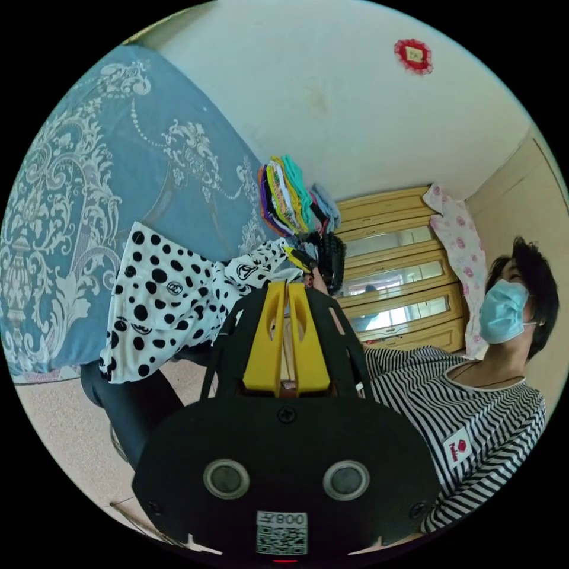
Depth estimate for the wooden wardrobe located at 396,260, please. Roughly is fine. Reply in plain English.
From where the picture was taken, the wooden wardrobe located at 396,260 is about 7 feet away.
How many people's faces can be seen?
One person's face can be seen.
What depth does the camera see point 416,178 at? Roughly is fine. Reply in plain English.
Relative to the camera, point 416,178 sits at a depth of 6 feet.
Estimate the distance from the camera to point 330,173. Roughly is fine. Reply in plain English.
In camera coordinates, point 330,173 has a depth of 6 feet.
Looking at this photo, what's the depth of point 362,191? Roughly is fine. Reply in plain English.
Seen from the camera, point 362,191 lies at a depth of 7 feet.
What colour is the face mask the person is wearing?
Light blue
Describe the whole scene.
A gripper with yellow jaws is in a room, near a bed with a blue and white patterned cover. A white garment with black spots and a stack of colourful folded cloths lie on the bed. A masked person in a striped top is on the right, with a wooden cabinet behind and a red decoration on the pale wall.
